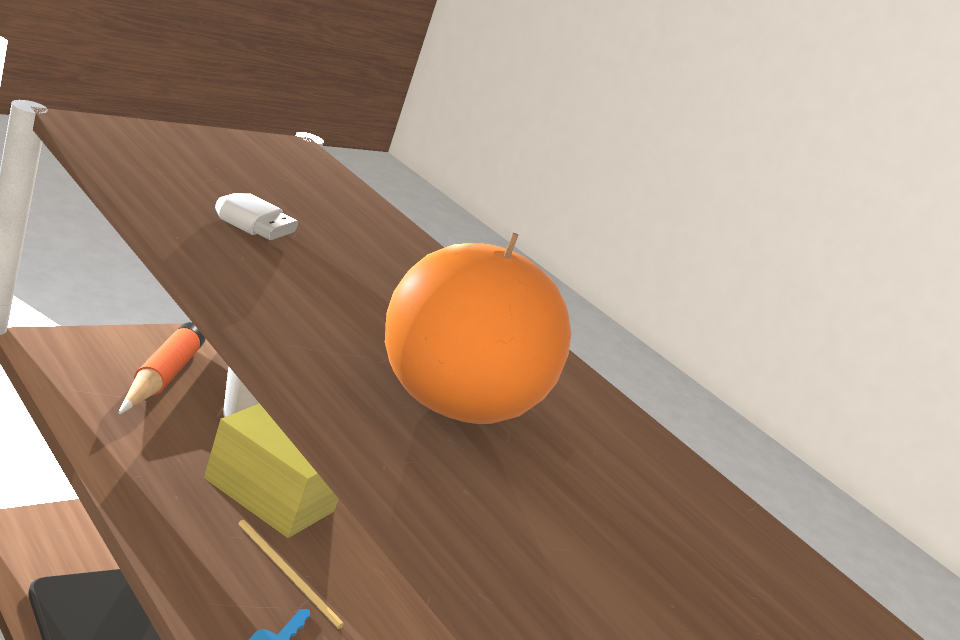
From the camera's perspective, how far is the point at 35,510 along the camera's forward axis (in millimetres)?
735

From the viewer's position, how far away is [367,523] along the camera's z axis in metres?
0.37

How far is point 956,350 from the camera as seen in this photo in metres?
3.04

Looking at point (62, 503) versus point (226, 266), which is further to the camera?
point (62, 503)

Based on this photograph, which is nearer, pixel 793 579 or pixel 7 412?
pixel 793 579

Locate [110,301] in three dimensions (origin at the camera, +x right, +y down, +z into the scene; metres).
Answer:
(-0.956, -0.048, 2.809)

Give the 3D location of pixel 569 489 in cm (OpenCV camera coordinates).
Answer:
(3.5, 6.7, 42.6)

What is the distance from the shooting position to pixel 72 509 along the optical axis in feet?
2.46

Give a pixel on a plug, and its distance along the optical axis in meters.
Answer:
(255, 215), 0.538 meters

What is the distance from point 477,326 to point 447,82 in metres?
4.26

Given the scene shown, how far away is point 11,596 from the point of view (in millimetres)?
661

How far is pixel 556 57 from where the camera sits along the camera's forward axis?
13.441 feet

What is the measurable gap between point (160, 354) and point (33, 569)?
0.17 meters

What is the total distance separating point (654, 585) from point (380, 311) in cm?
19.5

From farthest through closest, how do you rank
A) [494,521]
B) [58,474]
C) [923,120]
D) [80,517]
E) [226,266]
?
1. [923,120]
2. [58,474]
3. [80,517]
4. [226,266]
5. [494,521]

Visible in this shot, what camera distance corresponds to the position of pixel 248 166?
0.63 meters

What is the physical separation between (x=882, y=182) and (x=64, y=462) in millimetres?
2997

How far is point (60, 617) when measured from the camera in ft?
2.13
